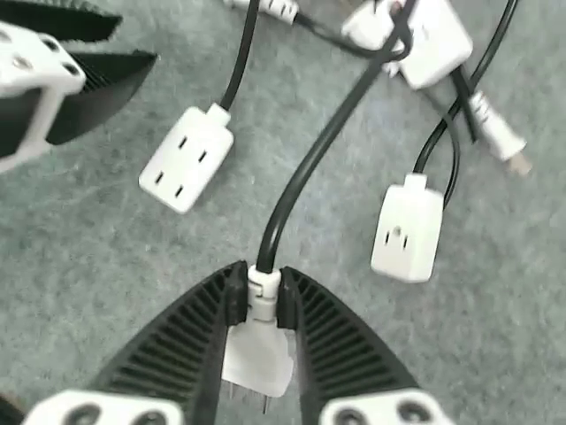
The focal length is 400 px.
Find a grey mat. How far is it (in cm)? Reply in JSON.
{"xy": [89, 266], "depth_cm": 23.0}
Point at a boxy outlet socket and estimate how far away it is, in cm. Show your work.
Pixel: (407, 229)
Edge pixels: (398, 279), (419, 173)
Span in the image = sqrt((419 - 398)^2 + (279 - 173)^2) = 108 px
Real span: about 6.1 cm
Distance from the camera = focal length * real span / span in the image = 400 * 6.1 / 108 = 22.6 cm
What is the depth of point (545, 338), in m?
0.26
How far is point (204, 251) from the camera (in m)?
0.24
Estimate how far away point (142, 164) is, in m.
0.22
